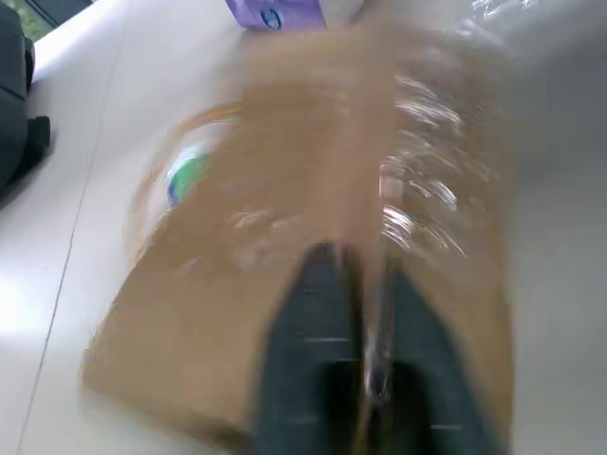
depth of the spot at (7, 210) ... 0.305 meters
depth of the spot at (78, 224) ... 0.246 meters
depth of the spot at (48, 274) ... 0.230 meters
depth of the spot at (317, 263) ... 0.082 meters
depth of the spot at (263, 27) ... 0.254 meters
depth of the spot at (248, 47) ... 0.239 meters
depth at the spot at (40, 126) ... 0.341 meters
